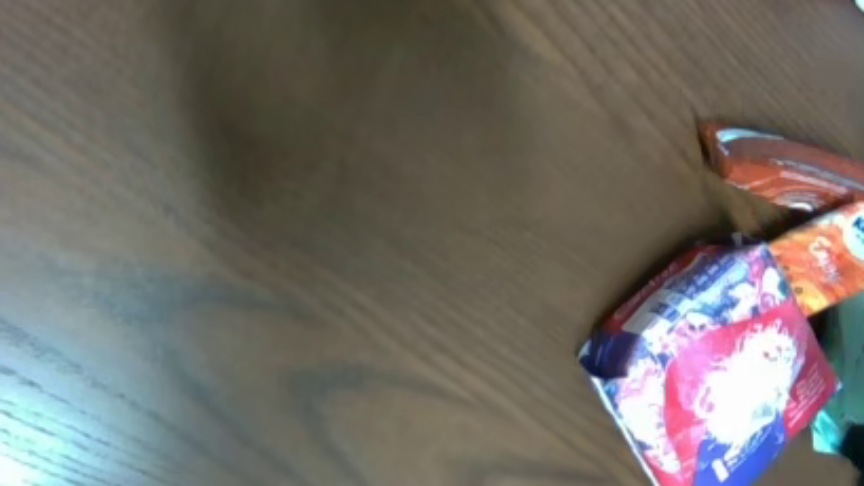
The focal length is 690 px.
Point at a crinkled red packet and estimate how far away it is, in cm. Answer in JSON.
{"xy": [795, 174], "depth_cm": 41.6}
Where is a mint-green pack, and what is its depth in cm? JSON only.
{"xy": [860, 341], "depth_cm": 44.3}
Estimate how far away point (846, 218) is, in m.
0.423
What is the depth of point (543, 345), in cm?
40.2
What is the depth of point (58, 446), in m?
0.314
